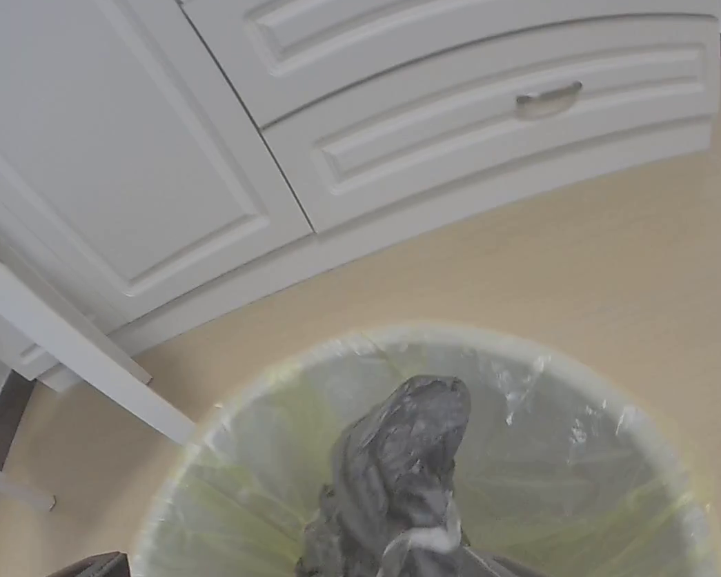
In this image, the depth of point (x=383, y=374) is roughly 16.8 cm.
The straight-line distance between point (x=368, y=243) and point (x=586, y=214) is 35.4 cm.
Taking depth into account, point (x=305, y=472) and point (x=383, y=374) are 7.7 cm apart.
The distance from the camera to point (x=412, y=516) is 10.2 cm.
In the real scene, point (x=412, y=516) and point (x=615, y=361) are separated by 37.3 cm, point to point.
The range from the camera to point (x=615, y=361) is 36.2 cm.
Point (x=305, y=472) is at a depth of 18.4 cm.
